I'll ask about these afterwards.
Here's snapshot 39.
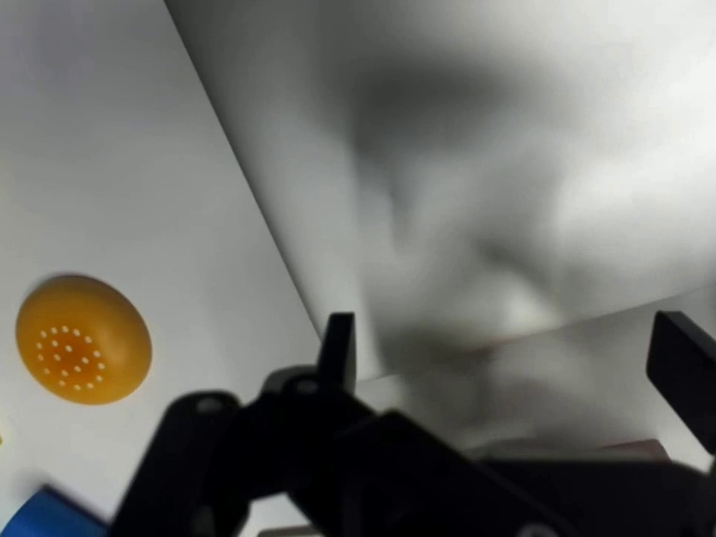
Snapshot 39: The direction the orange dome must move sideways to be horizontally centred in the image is right.
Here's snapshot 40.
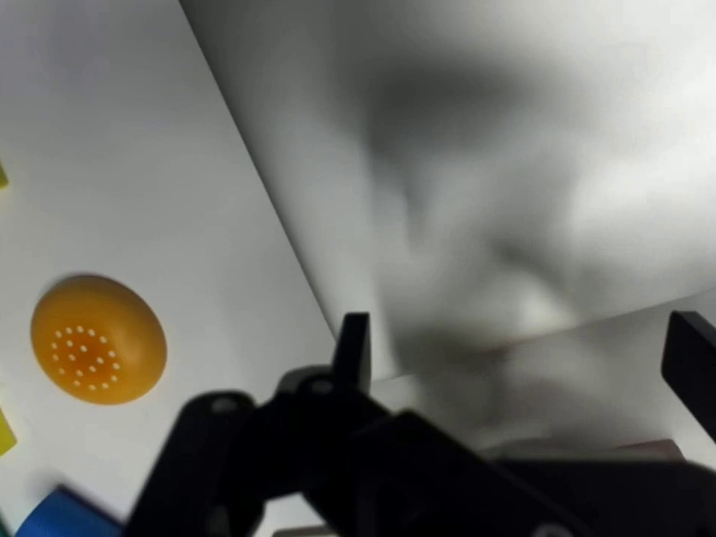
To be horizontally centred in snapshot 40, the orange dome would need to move right.
